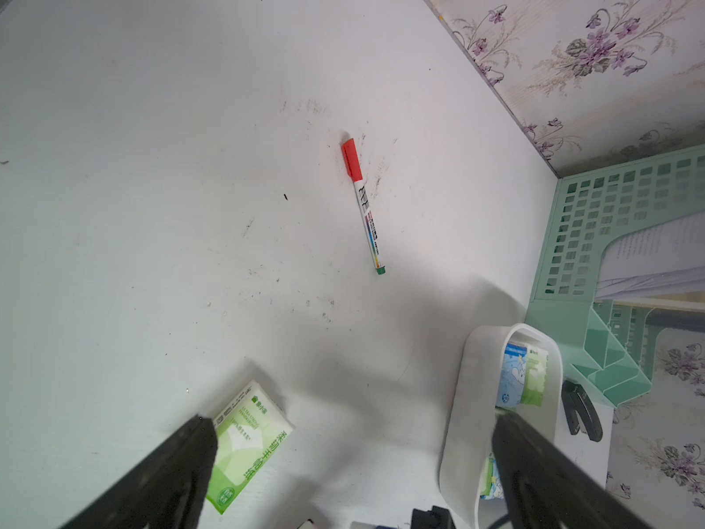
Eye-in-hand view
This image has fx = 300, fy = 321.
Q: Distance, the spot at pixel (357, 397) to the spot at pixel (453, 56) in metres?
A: Roughly 0.454 meters.
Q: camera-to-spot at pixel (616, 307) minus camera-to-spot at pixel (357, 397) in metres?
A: Just about 0.226 meters.
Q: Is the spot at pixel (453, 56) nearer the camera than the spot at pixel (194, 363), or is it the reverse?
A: The spot at pixel (194, 363) sits closer.
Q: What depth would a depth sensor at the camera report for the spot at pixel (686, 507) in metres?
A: Depth: 0.622 meters.
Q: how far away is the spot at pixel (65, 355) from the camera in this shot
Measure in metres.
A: Looks like 0.206 meters.
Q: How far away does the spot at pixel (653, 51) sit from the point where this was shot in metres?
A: I'd say 0.399 meters.
